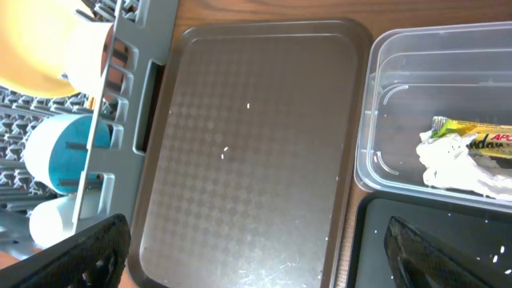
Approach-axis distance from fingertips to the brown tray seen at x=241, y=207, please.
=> 20.5 centimetres ahead.
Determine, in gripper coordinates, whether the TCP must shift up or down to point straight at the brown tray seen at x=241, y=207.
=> The gripper should go down.
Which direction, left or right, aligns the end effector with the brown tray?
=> I'm going with left.
